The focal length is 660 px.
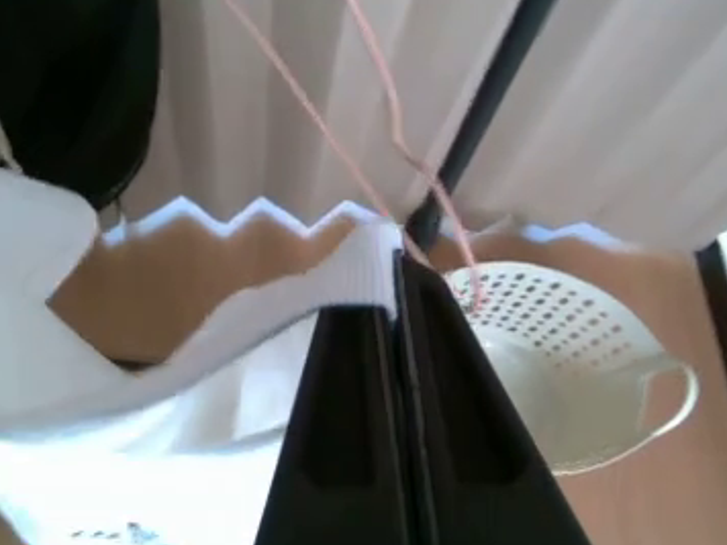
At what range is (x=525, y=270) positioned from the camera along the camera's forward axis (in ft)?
4.181

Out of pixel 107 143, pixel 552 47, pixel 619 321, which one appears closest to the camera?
pixel 107 143

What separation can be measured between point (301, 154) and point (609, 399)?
75.9 centimetres

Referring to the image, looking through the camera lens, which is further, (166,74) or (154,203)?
(154,203)

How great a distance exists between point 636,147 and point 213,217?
2.888ft

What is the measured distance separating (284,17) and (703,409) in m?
1.236

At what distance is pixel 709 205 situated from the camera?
4.983ft

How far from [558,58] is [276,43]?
458 mm

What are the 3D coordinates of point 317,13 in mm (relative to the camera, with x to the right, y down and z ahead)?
(-70, -383, 1007)

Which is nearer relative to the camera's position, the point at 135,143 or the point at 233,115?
the point at 135,143

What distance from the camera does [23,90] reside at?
56.6cm

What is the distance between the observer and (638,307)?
1.639 metres

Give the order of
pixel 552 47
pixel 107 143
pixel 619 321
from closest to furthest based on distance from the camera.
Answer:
pixel 107 143 < pixel 552 47 < pixel 619 321

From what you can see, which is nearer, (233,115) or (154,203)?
(233,115)

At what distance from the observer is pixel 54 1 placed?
0.530m

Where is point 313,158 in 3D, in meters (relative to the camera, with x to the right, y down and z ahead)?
(-0.099, -0.220, 1.308)

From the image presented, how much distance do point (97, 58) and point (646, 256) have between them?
1.479m

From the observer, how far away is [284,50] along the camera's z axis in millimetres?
1107

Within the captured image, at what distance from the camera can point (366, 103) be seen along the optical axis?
1.215m

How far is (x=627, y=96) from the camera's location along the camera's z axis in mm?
1200

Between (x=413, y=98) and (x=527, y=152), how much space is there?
27.0 centimetres

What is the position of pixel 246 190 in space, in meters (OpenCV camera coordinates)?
(-0.255, -0.174, 1.440)

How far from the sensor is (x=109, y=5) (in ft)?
1.854
